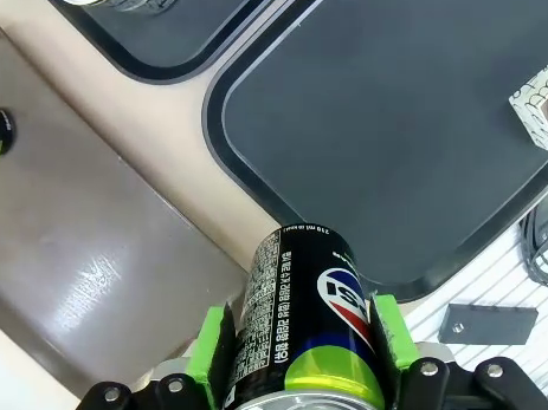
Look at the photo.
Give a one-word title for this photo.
Grasping
Which sits closer to the camera, pixel column 173, row 148 or pixel column 414, row 37, in this frame?
pixel column 414, row 37
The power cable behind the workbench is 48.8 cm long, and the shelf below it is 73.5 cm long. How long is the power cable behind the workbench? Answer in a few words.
48.8 cm
What's the distance to pixel column 14, row 389 from the camera position?
approx. 495 mm
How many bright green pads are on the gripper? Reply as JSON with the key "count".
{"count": 2}
I need to know which of the brown tray at column 83, row 260 and the green-accented drink can at column 305, row 336 is farther from the camera.
the brown tray
is the camera less than 600 mm away from pixel column 270, row 89
yes
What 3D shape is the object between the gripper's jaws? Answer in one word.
Cylinder
